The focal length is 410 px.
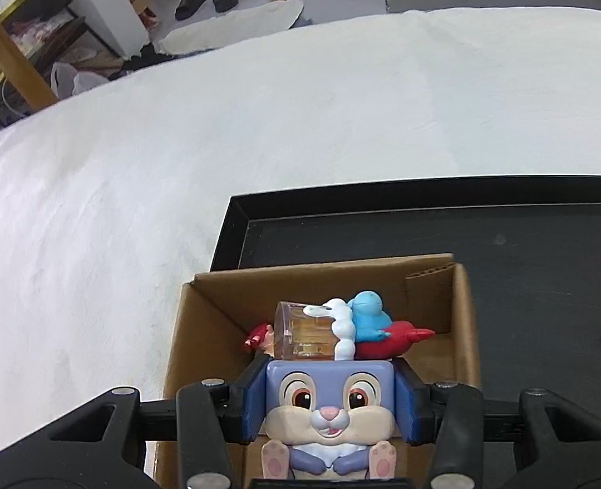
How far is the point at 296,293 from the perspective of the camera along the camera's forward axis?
23.1cm

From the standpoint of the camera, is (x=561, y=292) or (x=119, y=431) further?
(x=561, y=292)

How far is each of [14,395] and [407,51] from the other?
59.9 cm

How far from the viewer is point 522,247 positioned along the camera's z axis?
281 millimetres

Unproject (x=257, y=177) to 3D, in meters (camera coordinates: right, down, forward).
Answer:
(-0.042, -0.066, 0.404)

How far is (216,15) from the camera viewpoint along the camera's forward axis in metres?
1.620

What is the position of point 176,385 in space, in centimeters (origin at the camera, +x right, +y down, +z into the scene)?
(-6.6, 7.3, 20.4)

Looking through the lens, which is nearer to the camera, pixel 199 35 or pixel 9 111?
pixel 9 111

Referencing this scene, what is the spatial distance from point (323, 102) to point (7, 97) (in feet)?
4.260

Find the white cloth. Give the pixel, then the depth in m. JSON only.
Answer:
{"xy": [265, 132], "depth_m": 0.438}

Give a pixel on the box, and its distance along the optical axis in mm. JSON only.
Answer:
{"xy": [220, 311], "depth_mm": 247}

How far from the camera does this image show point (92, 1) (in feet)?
4.178

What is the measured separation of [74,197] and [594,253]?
57.9cm

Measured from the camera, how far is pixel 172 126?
0.500 m

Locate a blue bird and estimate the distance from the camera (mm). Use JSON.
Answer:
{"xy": [370, 316], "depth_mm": 137}

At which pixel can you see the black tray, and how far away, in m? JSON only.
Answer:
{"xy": [571, 254], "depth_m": 0.265}

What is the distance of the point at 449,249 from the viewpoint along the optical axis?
0.980 feet

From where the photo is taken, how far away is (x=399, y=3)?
50.40 inches

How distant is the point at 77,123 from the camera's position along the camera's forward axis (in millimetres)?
611

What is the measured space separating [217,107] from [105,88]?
0.302m

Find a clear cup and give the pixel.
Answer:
(306, 338)

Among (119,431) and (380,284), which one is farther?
(380,284)
